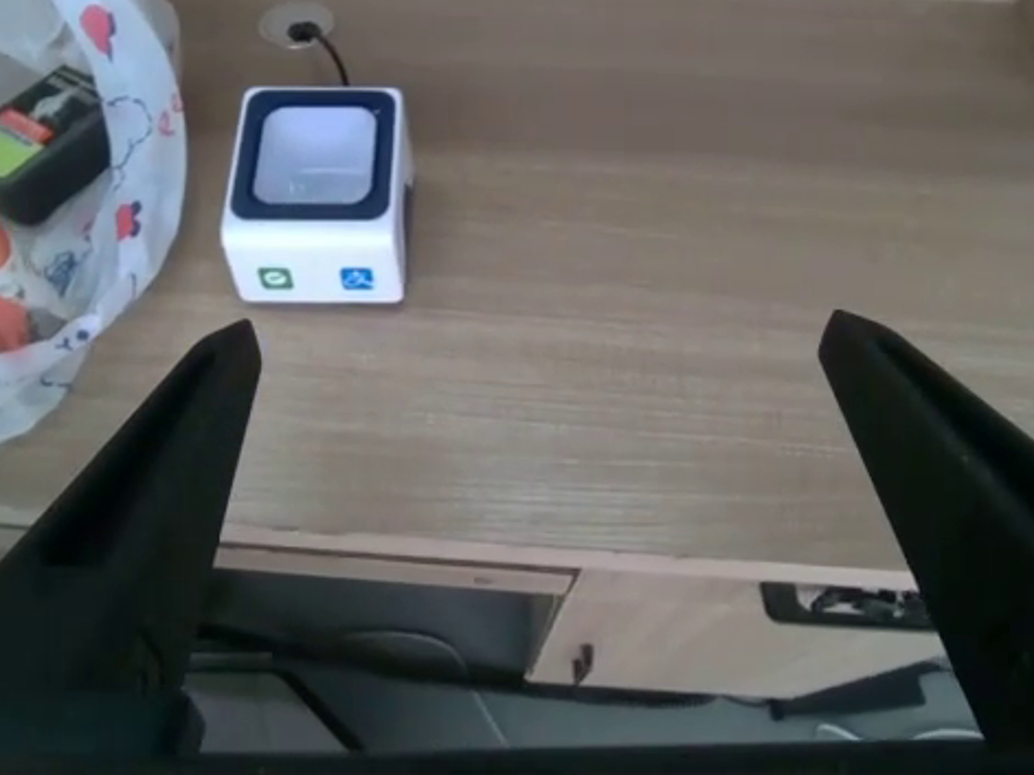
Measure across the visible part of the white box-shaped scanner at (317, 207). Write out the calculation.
True span ≈ 12.4 cm
Opposite edges: (317, 88), (317, 301)
Apparent span = 301 − 88 = 213 px
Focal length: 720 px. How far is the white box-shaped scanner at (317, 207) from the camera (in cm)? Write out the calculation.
Distance from the camera = focal length × true span ÷ apparent span = 720 × 12.4 ÷ 213 = 41.9 cm
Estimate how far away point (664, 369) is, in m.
0.41
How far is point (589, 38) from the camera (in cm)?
56.6
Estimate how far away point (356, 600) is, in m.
1.05
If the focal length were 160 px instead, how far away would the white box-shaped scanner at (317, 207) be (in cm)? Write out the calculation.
Distance from the camera = focal length × true span ÷ apparent span = 160 × 12.4 ÷ 213 = 9.3 cm
